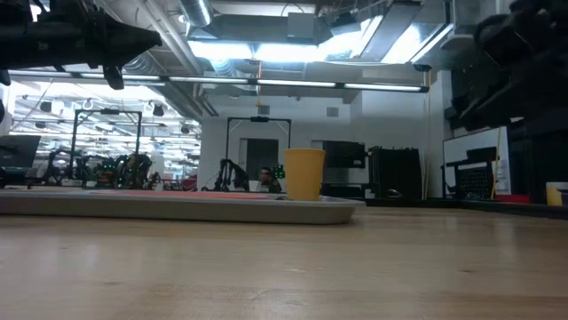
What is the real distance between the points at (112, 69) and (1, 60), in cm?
13.4
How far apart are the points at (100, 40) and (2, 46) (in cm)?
10.8
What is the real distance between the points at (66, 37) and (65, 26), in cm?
1.6
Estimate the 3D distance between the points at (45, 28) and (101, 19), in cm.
6.8
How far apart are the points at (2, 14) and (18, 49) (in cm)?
5.5
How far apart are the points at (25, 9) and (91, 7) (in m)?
0.082
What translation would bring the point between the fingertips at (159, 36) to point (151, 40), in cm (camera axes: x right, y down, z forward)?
-0.8, 1.0, -0.8
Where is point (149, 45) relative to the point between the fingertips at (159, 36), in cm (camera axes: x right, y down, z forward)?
-1.4, 1.6, -0.2
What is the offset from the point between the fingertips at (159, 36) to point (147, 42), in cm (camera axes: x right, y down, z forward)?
-1.2, 1.4, -1.1
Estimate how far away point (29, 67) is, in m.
0.390
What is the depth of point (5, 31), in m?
0.361
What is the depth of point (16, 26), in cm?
36.6
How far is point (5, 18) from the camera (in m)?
0.380
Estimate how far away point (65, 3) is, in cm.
32.2
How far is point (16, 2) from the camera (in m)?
0.376
